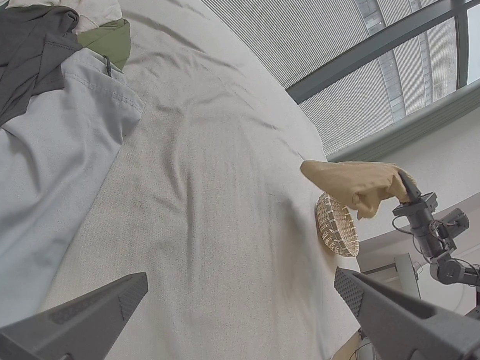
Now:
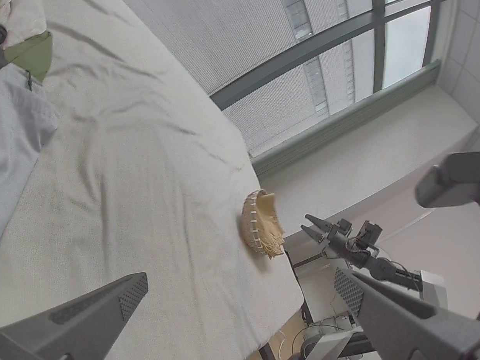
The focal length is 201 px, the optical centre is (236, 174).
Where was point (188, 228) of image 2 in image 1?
[272, 231]
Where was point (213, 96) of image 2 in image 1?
[288, 90]
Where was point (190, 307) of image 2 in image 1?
[268, 318]
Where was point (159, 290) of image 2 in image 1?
[238, 299]
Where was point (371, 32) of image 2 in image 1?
[451, 21]
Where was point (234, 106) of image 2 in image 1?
[307, 101]
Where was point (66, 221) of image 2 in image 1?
[149, 221]
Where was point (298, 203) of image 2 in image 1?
hidden
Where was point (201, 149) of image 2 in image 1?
[282, 145]
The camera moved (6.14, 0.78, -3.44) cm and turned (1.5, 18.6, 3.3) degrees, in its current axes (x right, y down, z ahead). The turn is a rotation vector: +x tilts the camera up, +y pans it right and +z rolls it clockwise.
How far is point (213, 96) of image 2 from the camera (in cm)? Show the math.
Same point in image 1: (288, 90)
Lens distortion: too large to triangulate
Depth ≈ 159.3 cm
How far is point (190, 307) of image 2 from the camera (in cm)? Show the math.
Same point in image 1: (268, 318)
Lens distortion: too large to triangulate
Depth ≈ 34.9 cm
